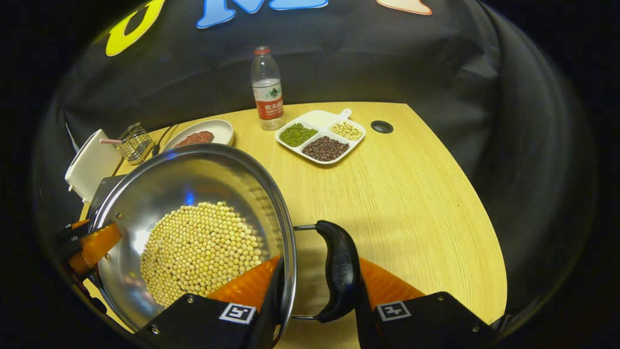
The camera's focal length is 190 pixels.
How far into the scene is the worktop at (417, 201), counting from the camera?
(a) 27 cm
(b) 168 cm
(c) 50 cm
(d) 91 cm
(a)
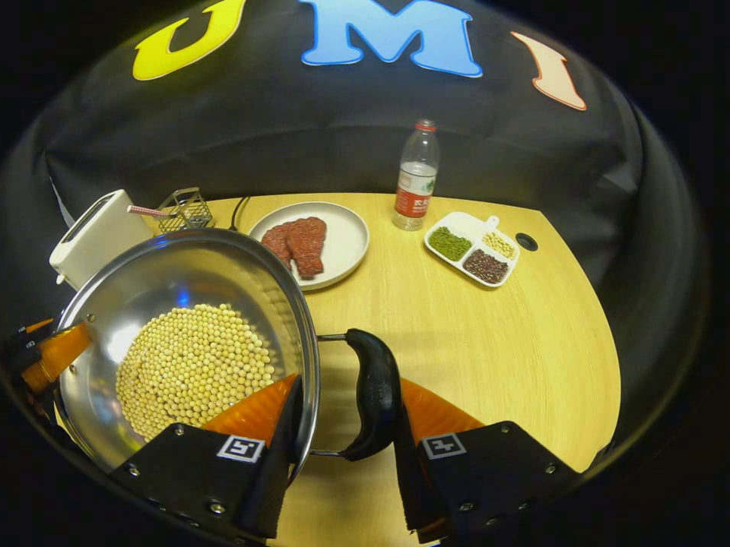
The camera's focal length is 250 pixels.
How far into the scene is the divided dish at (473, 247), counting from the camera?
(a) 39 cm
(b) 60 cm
(a)
